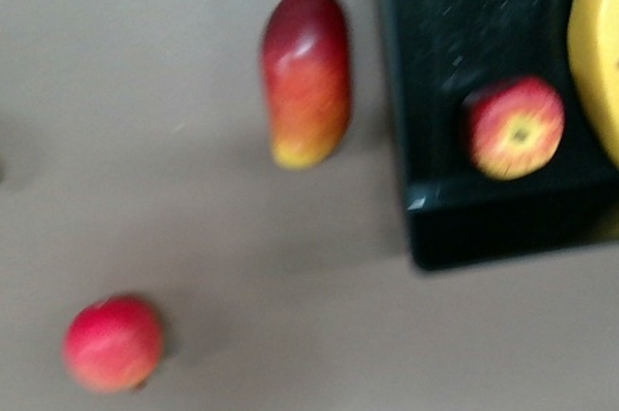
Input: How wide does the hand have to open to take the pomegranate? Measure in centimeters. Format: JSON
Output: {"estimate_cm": 8.2}
